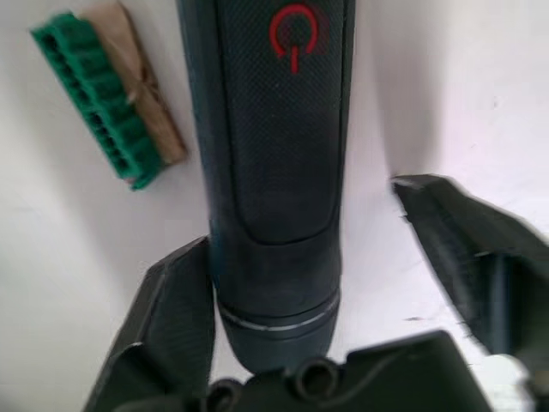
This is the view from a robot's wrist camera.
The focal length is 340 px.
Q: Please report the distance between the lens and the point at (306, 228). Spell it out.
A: Nine centimetres.
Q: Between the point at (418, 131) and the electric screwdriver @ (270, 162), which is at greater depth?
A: The point at (418, 131).
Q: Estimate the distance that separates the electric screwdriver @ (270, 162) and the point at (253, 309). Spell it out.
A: Four centimetres.
